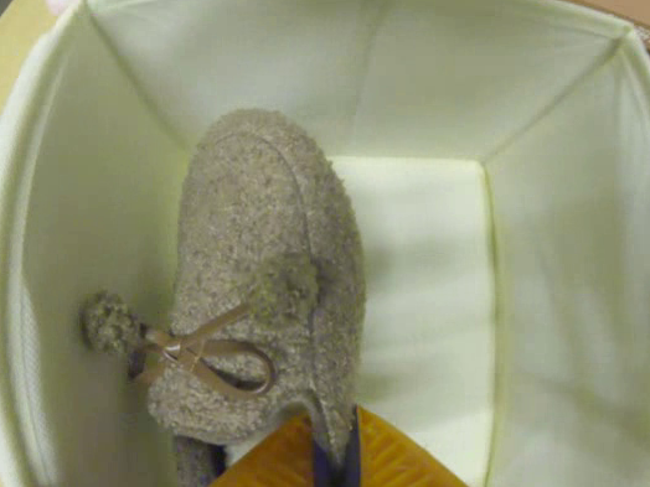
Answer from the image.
Between the spot at (592, 172) and the spot at (628, 186), which is nearer the lens?
the spot at (628, 186)

Tell me how far into the scene the spot at (200, 14) sits, measured from the camera. Roughly is fine.
12 cm

depth from camera for the spot at (396, 296)
Roughly is fine.
23 cm

What is the depth value of the spot at (503, 426)? Roughly is fine.
21 cm

How far is the spot at (503, 426) away from the spot at (592, 172)? Roughly is fine.
18 cm

